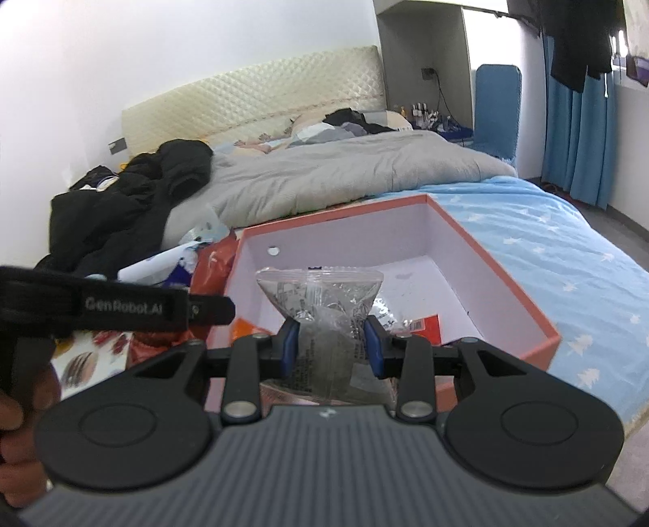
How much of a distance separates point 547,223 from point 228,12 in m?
2.090

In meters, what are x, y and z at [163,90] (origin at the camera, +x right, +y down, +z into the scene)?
(-1.133, -1.100, 1.606)

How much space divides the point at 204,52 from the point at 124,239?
1.595m

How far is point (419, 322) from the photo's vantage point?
369 mm

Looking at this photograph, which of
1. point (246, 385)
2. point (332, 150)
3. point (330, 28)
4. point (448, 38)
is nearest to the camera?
point (246, 385)

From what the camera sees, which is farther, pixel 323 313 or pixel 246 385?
pixel 323 313

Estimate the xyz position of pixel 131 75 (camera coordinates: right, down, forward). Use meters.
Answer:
(-1.387, -1.231, 1.491)

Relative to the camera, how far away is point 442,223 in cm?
41.2

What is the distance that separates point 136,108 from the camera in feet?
5.102

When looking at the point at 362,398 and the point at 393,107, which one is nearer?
the point at 362,398

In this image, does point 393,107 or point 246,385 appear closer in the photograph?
point 246,385

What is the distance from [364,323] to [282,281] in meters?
0.043

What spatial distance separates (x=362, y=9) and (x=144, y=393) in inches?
88.15

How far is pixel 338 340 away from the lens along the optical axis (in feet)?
0.410

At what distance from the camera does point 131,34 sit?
4.367 feet

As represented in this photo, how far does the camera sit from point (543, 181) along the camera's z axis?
1841 mm

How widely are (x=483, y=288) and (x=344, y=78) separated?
5.957ft

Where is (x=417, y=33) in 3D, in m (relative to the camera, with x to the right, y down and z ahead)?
(0.596, -1.474, 1.581)

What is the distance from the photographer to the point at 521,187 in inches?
26.15

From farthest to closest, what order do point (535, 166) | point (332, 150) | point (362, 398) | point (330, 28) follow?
1. point (535, 166)
2. point (330, 28)
3. point (332, 150)
4. point (362, 398)

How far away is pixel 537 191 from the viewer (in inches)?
24.98

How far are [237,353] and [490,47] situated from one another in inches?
79.56

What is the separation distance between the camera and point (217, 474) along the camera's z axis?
37 mm
